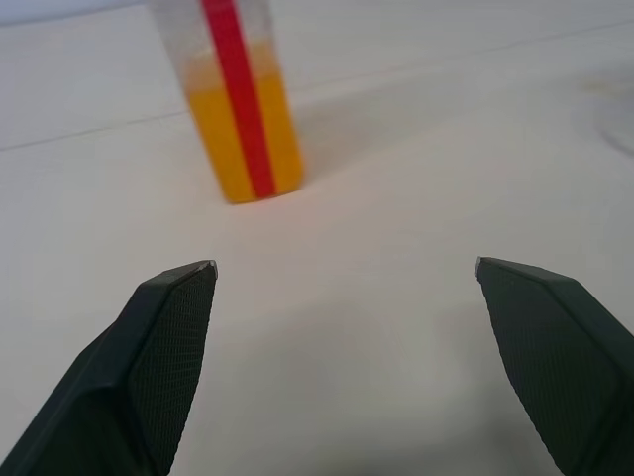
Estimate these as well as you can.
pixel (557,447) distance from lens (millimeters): 70
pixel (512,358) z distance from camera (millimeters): 85
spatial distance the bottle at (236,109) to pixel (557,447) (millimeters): 153
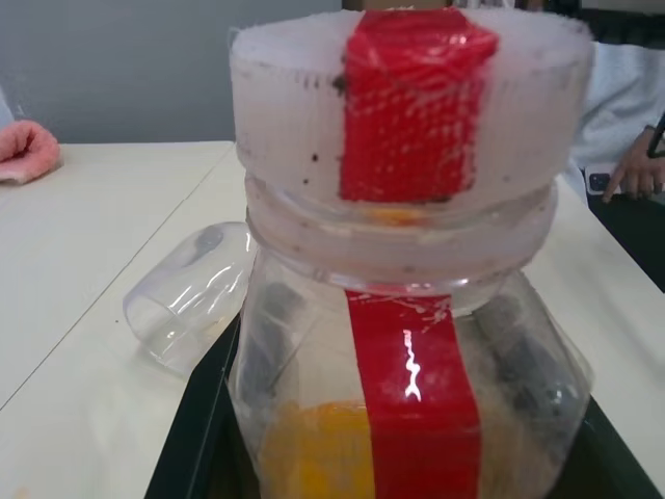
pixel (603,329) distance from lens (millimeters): 254
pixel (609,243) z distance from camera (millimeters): 333
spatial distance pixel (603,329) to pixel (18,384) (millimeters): 363
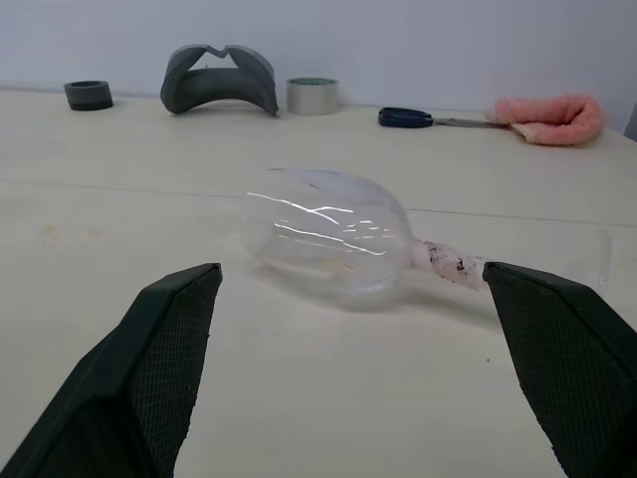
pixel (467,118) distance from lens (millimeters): 655
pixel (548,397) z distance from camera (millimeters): 75
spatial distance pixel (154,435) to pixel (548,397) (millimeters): 73
